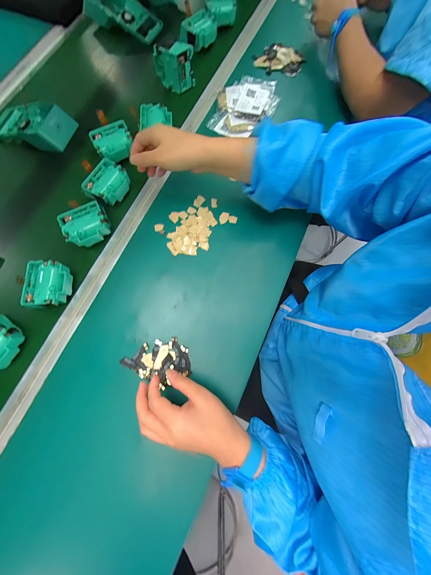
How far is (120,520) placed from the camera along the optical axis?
0.444m

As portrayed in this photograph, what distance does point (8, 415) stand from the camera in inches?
13.41

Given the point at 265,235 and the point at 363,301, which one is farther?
the point at 265,235

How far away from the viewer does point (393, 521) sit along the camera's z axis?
166mm

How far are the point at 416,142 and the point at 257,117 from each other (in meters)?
0.352

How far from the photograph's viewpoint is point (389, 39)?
443 mm

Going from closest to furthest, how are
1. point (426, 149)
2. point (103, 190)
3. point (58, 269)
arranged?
point (426, 149)
point (58, 269)
point (103, 190)

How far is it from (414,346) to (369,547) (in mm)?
165

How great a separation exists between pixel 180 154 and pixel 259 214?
0.182 m

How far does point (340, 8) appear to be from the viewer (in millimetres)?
564

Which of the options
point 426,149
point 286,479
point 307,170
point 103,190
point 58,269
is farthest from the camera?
point 103,190

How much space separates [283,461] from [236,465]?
0.211ft

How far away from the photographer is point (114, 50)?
58.8cm

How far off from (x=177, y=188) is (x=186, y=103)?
407 millimetres

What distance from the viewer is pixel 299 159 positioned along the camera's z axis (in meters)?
0.317

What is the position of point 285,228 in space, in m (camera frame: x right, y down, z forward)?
(0.138, -0.116, 0.425)

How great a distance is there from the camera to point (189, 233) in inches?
16.47

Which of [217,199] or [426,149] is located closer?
[426,149]

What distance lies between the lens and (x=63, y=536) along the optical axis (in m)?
0.381

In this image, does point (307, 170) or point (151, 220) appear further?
point (151, 220)

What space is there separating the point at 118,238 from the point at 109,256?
0.128ft

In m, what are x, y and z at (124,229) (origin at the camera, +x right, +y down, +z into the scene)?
(-0.177, -0.113, 0.425)

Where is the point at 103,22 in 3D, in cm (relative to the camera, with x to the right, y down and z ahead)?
(-27.7, -65.3, 53.7)
